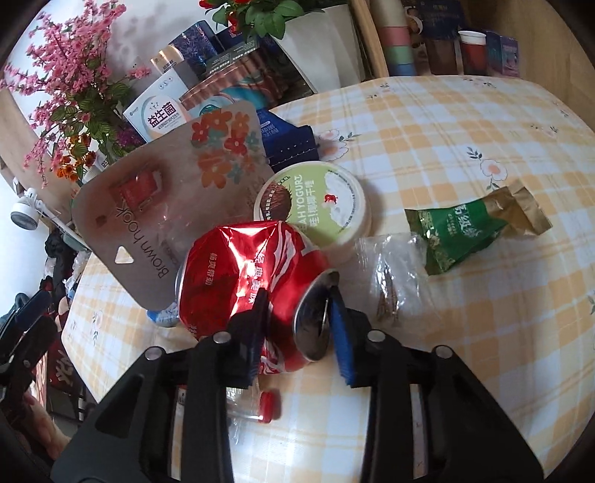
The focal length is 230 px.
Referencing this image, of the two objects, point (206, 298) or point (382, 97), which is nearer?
point (206, 298)

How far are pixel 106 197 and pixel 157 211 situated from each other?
0.123 feet

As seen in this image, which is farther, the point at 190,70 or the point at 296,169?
the point at 190,70

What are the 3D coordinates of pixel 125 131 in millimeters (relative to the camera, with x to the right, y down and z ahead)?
(-759, -469, 712)

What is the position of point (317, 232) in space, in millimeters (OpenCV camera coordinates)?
(12, -4, 147)

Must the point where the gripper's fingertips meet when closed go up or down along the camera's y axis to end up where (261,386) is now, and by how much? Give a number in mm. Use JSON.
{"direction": "down", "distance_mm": 63}

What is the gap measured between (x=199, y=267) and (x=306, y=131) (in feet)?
0.57

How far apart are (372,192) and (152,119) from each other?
0.69m

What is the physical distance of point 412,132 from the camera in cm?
21.4

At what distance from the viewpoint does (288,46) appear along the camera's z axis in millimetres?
326

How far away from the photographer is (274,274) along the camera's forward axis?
11.3 centimetres

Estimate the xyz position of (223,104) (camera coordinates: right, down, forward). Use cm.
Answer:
(-16.3, -29.3, 42.3)

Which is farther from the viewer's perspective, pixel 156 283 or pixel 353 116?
pixel 353 116

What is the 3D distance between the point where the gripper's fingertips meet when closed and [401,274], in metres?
0.06

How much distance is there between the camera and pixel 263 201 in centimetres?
16.7

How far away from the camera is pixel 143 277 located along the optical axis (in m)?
0.13

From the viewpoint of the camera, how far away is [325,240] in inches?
5.66

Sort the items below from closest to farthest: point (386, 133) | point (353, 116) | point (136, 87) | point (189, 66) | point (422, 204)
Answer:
point (422, 204) → point (386, 133) → point (353, 116) → point (189, 66) → point (136, 87)

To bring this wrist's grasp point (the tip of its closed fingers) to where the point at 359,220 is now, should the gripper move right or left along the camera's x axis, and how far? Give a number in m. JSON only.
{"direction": "right", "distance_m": 0.039}

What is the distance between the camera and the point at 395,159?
0.20m

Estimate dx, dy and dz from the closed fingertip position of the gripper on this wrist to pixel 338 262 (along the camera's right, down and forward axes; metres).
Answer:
(0.025, -0.021, 0.016)

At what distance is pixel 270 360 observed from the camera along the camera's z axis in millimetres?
104

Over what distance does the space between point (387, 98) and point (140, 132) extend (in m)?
0.72

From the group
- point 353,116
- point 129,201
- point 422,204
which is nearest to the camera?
point 129,201

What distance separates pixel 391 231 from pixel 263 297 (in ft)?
0.35

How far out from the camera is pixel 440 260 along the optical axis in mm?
121
